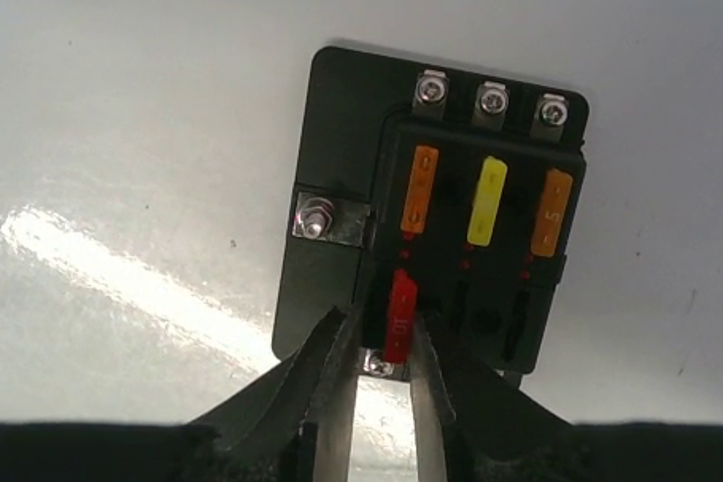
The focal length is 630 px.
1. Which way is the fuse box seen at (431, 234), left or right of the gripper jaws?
Right
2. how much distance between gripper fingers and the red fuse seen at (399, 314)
9mm
